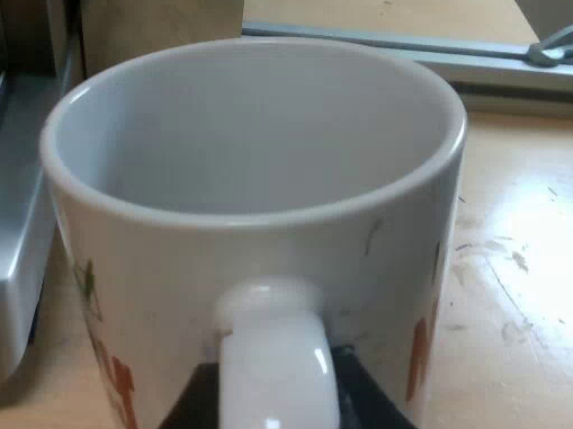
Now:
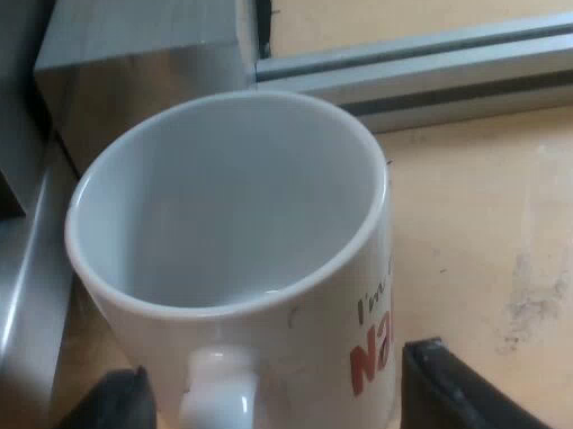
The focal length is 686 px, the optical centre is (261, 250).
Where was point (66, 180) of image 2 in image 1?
[79, 67]
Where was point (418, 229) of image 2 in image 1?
hidden
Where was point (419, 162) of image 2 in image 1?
hidden
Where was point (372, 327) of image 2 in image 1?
moved
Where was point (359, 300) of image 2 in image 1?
moved
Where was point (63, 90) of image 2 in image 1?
out of view
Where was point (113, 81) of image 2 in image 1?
out of view
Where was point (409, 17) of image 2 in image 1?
[350, 23]
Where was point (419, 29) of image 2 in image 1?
[357, 33]
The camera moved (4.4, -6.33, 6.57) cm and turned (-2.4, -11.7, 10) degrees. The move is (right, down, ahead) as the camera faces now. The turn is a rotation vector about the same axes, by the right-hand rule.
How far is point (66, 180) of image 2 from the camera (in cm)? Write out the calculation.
Match in image 1: (79, 67)
Lens distortion: small
Corrected for the turn = (79, 67) rotated by (2.4, 11.7, -10) degrees = (191, 65)
Shift in x = 191 − 66 = 125 px
Pixels from centre = 191 − 261 = -70 px
Depth = (focal length × move right − pixels from centre × move ahead) / shift = (686 × 4.4 − (-70) × 6.57) / 125 = (3018.4 − (-459.9)) / 125 = 3478.3 / 125 = 27.8 cm
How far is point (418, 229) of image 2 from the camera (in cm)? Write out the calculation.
Match in image 1: hidden, so can't triangulate
Depth by eye ≈ 28.1 cm
